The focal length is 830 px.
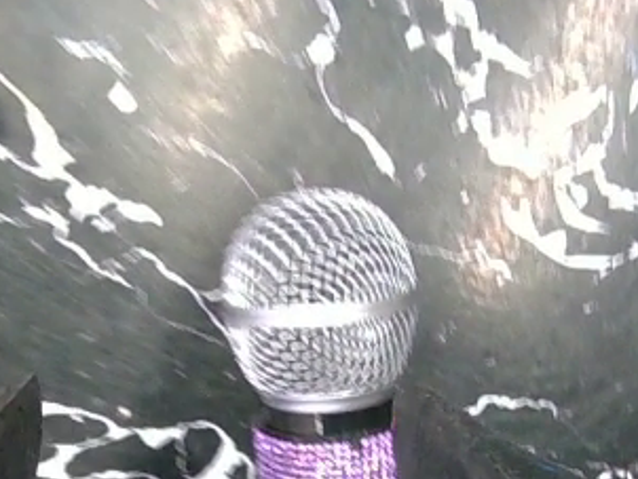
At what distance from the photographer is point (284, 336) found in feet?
0.64

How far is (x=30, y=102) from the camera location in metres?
0.24

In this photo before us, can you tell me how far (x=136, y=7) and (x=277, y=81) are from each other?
0.04m

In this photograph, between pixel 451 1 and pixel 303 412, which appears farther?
pixel 451 1

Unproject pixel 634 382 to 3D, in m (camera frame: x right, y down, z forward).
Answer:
(0.090, 0.042, 0.246)

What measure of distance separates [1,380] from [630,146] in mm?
194

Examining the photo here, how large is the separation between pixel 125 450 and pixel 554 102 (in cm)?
15.9

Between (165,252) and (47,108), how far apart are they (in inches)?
2.12

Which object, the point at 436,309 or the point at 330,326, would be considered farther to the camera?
the point at 436,309

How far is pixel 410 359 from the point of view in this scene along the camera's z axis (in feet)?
0.80

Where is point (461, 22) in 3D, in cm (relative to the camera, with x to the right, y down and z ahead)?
(3.9, -5.9, 23.8)

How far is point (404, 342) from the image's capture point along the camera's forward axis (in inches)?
8.07

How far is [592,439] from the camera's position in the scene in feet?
0.81

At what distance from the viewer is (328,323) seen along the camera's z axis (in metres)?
0.19

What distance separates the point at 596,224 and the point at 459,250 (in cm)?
3.9

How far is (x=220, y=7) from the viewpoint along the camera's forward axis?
23.6 centimetres

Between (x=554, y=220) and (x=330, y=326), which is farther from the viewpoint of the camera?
(x=554, y=220)

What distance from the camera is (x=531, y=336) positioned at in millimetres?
244

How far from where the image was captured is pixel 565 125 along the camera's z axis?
0.789 ft

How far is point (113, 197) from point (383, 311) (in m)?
0.09

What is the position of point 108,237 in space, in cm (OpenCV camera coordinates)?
(-6.2, -0.1, 23.9)
